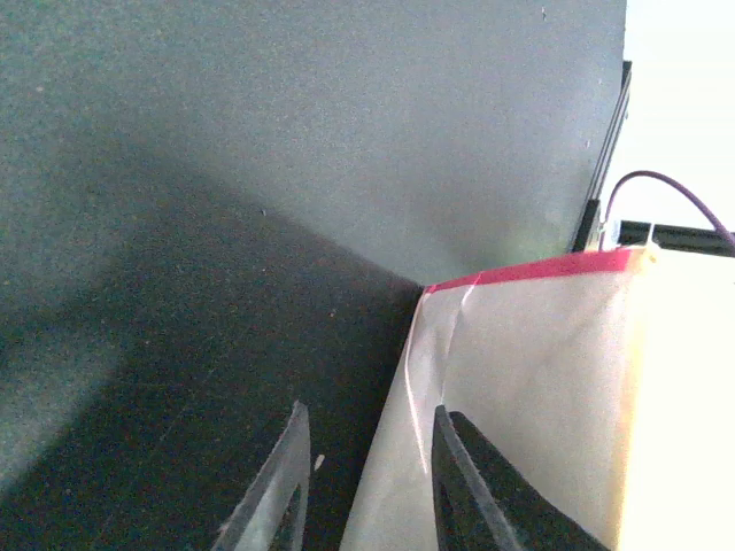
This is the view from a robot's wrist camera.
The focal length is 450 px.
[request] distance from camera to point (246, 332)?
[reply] approximately 102mm
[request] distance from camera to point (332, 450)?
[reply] approximately 142mm
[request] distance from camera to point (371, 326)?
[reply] approximately 148mm
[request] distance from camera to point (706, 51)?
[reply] approximately 498mm
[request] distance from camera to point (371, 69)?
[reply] approximately 122mm
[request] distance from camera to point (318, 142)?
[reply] approximately 110mm
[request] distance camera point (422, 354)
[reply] approximately 150mm
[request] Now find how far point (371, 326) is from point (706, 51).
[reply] approximately 580mm
